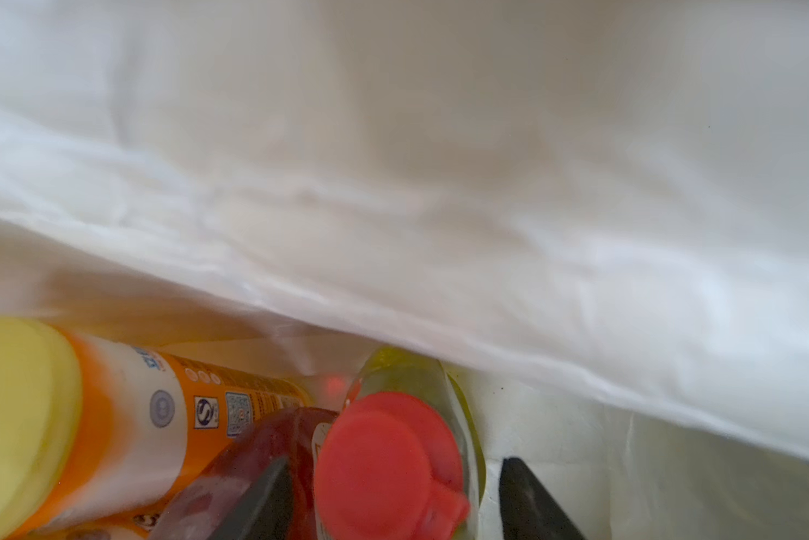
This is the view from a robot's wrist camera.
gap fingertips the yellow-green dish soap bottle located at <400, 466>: 3.4 centimetres
